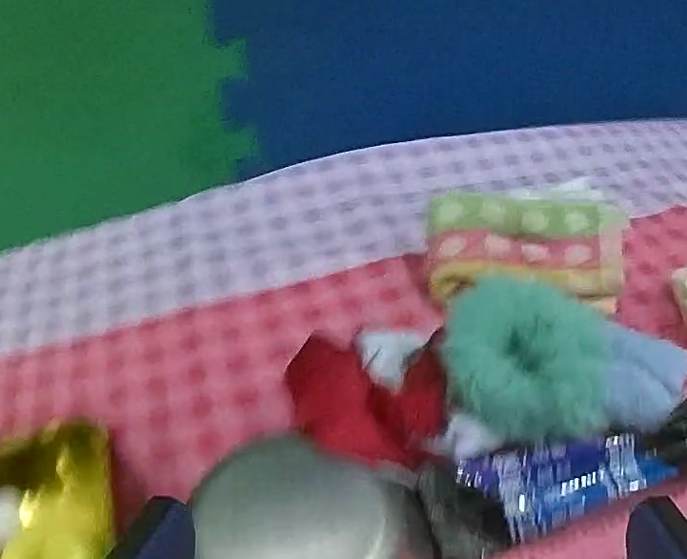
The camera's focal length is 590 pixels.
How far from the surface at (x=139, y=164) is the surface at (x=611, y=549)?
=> 43.7 cm.
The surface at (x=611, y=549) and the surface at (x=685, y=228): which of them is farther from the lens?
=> The surface at (x=685, y=228).
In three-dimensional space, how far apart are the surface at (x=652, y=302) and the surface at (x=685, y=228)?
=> 10.6 cm.
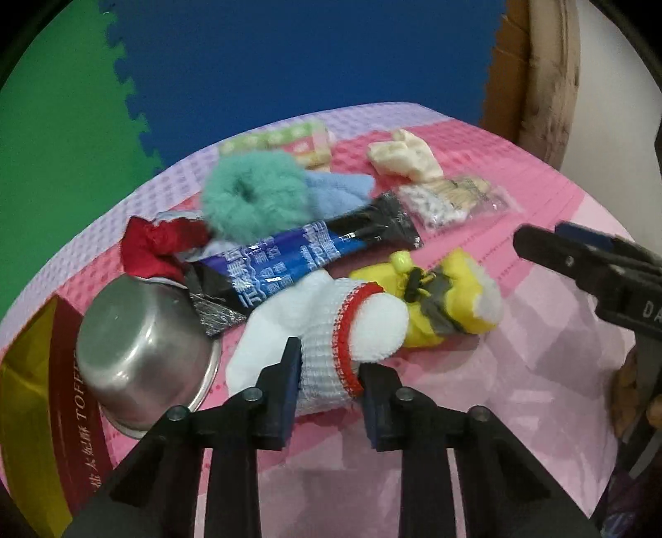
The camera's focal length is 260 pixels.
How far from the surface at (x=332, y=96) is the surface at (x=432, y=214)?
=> 39.2 cm.
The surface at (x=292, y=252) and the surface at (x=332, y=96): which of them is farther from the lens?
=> The surface at (x=332, y=96).
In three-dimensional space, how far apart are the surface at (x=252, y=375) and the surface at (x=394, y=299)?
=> 8.1 cm.
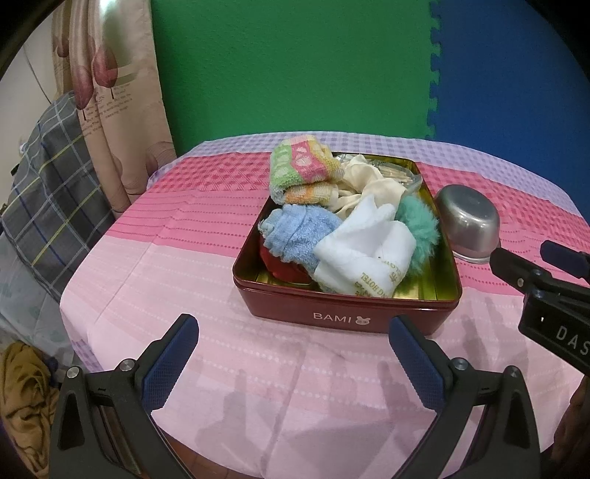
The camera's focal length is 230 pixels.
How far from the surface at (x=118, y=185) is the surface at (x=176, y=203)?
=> 31.8 cm.
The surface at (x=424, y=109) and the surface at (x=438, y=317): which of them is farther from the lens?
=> The surface at (x=424, y=109).
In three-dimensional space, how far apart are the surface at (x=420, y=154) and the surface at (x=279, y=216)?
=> 40.0 cm.
